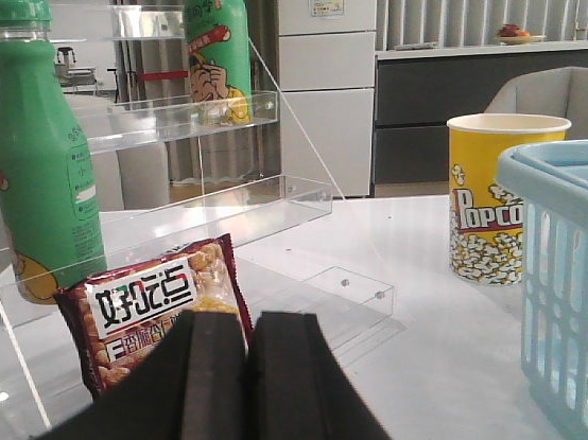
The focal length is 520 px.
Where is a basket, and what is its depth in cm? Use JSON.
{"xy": [547, 174], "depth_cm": 31.7}
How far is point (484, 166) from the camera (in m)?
0.543
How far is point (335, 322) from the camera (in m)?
0.532
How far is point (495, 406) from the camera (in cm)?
40.1
